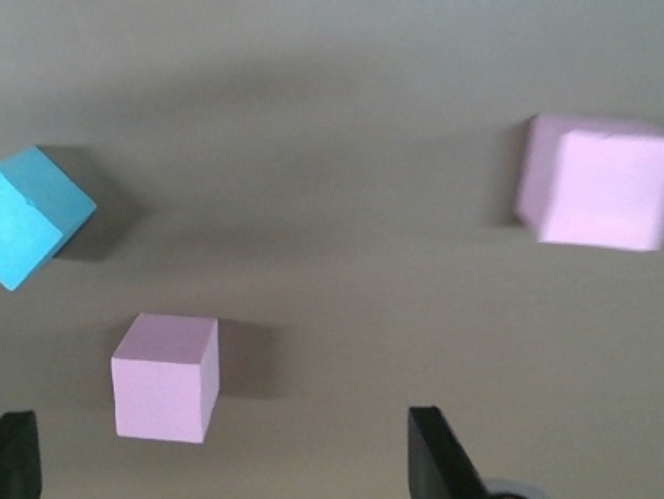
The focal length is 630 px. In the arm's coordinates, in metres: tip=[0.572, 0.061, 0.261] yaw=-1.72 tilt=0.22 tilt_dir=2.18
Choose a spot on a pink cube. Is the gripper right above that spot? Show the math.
Pink cube: at (599, 177)
Going straight down, the gripper lands at: (310, 175)
Gap right in the image ≈ 0.157 m
Gap up in the image ≈ 0.018 m
Image right, in the arm's axes = (cos(yaw), sin(yaw)) = (cos(-1.72), sin(-1.72)) = (-0.149, -0.989)
Image up, in the arm's axes = (-sin(yaw), cos(yaw)) = (0.989, -0.149)
Move = gap right × image right + gap up × image up = 0.157 × (-0.149, -0.989) + 0.018 × (0.989, -0.149) = (-0.006, -0.158) m
New position = tip + move = (0.572, 0.061) + (-0.006, -0.158) = (0.566, -0.097) m
Length of the move = √((-0.006)² + (-0.158)²) = 0.158 m
Lined up (within 0.02 m)? 0.158 ≥ 0.02, so no
